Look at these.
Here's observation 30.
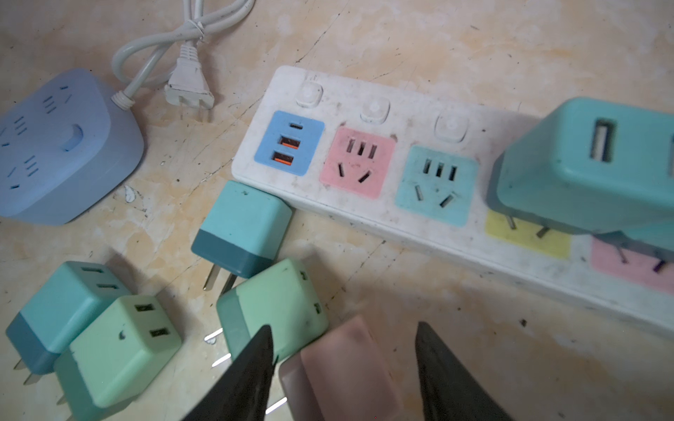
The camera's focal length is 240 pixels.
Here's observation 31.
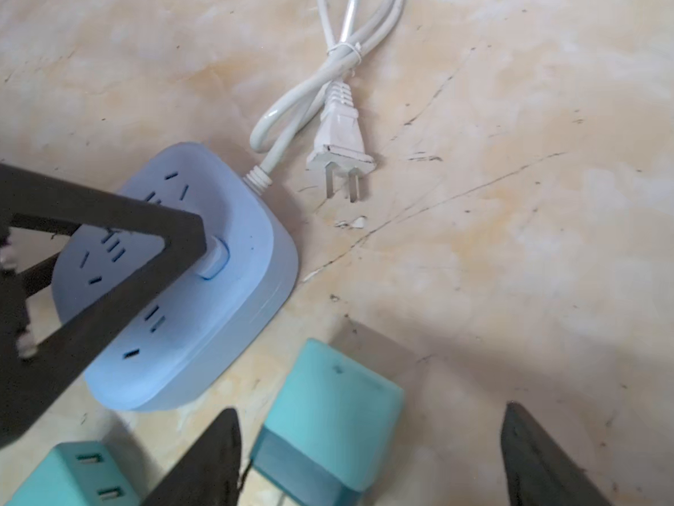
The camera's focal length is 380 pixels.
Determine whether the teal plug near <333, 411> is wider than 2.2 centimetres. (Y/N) Y
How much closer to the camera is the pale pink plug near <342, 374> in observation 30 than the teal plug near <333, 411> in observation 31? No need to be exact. 3 centimetres
